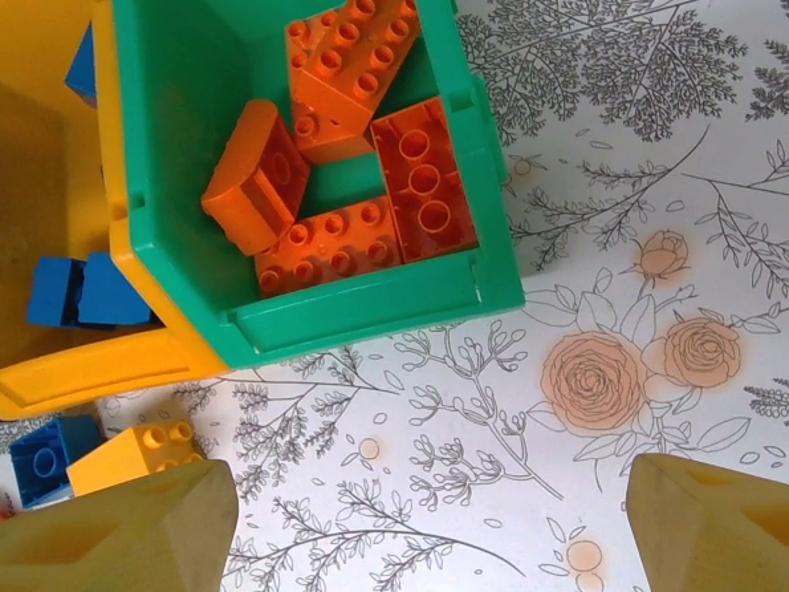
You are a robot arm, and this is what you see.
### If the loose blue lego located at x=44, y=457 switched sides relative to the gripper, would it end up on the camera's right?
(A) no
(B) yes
B

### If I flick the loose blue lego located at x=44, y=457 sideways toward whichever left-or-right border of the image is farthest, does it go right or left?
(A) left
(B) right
B

